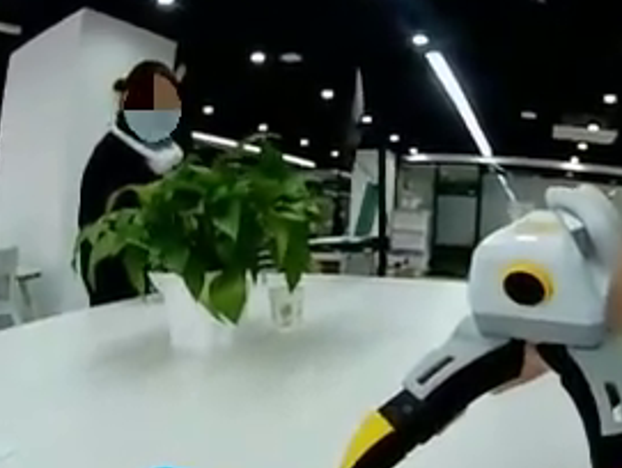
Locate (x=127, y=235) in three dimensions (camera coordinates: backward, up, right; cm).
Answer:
(-69.3, 1.0, -27.5)

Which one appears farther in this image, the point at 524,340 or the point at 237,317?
the point at 237,317

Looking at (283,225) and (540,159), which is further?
(540,159)

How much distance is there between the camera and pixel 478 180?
17.684 feet

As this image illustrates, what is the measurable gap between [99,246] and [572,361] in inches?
24.82

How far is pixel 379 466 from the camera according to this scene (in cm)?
24.5

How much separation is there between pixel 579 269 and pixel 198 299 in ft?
1.85

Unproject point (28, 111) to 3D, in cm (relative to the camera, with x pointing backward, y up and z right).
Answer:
(-312.0, 102.9, -211.8)

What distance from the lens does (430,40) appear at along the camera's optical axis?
12.653 ft

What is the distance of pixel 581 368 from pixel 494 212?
5.43 meters

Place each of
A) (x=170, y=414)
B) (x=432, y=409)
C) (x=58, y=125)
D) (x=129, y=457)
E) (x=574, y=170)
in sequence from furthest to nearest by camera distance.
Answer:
(x=574, y=170) > (x=58, y=125) > (x=170, y=414) > (x=129, y=457) > (x=432, y=409)

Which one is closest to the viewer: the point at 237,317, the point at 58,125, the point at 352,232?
the point at 237,317

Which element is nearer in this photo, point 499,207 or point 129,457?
point 129,457

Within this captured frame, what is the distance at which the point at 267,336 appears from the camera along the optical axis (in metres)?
0.85

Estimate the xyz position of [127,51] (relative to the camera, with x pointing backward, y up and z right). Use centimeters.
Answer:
(-335.5, 144.4, -142.4)

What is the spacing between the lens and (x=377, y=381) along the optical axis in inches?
22.90

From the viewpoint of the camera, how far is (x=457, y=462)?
0.36 m

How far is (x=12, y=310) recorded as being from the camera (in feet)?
8.18

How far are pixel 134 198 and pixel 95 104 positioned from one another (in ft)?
9.08

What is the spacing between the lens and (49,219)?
115.04 inches

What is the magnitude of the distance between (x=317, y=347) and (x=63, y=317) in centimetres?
70.6

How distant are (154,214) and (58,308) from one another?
2619 mm

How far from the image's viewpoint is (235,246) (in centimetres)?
68.8
